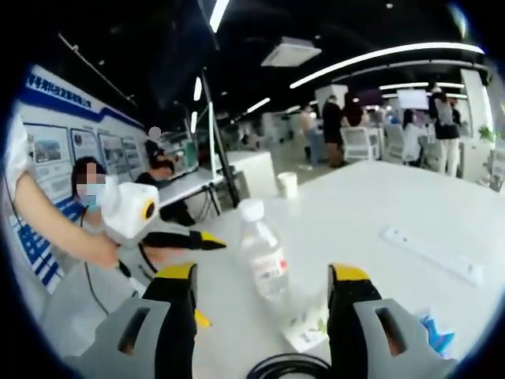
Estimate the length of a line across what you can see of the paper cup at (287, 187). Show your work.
Actual size ≈ 9.5 cm
Endpoints: (287, 172), (287, 197)
Size in the image = 197 - 172 = 25 px
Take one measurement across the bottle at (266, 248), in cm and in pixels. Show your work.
Actual size ≈ 5.4 cm
Endpoints: (243, 260), (280, 242)
Size in the image = sqrt((280 - 243)^2 + (260 - 242)^2) = 41 px
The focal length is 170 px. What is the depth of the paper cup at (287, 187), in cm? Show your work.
Distance = focal length * actual size / size in the image = 170 * 9.5 / 25 = 64.6 cm
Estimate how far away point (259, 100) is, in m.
4.272
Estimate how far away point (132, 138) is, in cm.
303.3
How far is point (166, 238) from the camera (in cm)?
21.2
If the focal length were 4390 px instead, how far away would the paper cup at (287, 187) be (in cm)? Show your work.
Distance = focal length * actual size / size in the image = 4390 * 9.5 / 25 = 1668.2 cm
